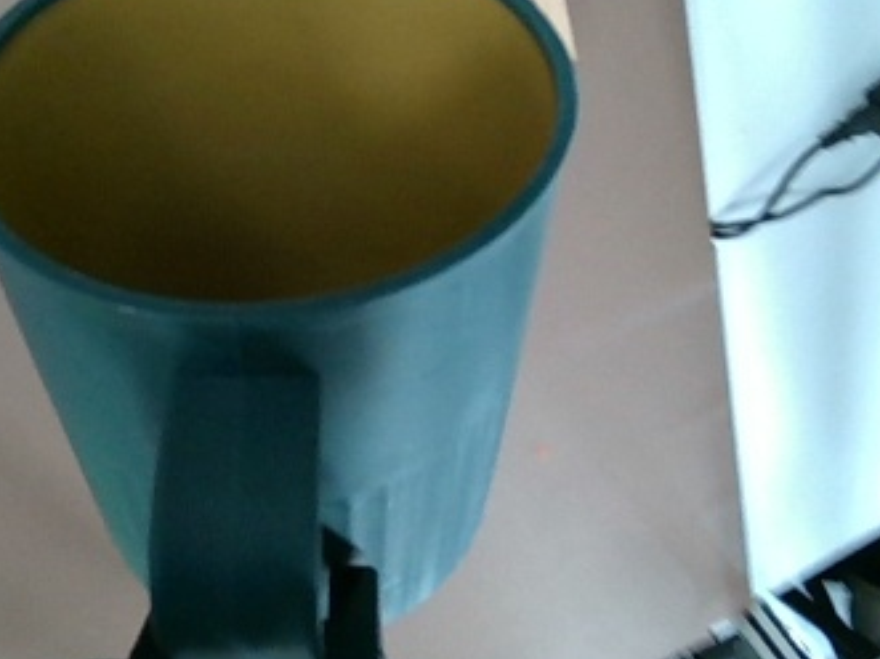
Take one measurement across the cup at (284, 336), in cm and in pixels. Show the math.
True span ~ 6.8 cm
Edges: (68, 430), (544, 225)
Span in pixels = sqrt((544 - 68)**2 + (430 - 225)**2) = 518 px
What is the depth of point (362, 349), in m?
0.11
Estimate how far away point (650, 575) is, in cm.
119.7
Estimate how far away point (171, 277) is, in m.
0.18
